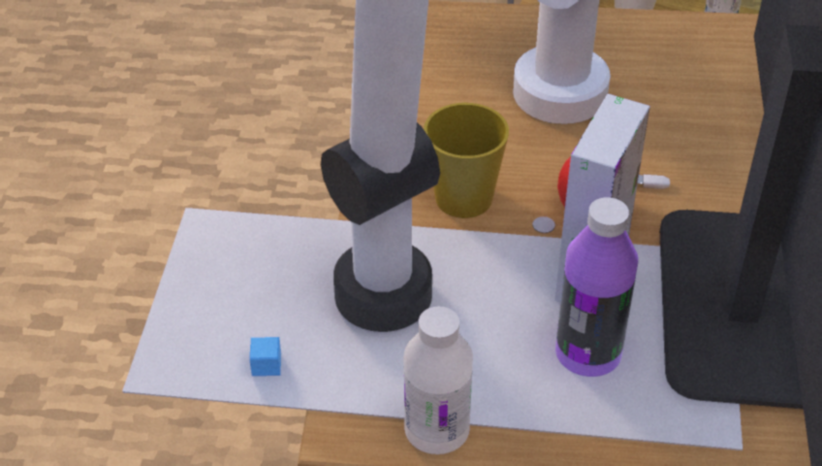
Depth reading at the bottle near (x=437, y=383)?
0.965 m
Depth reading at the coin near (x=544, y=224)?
1.210 m
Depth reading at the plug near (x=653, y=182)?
1.242 m
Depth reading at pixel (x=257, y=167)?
2.196 m
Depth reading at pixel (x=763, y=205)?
1.014 m
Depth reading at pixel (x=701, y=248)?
1.174 m
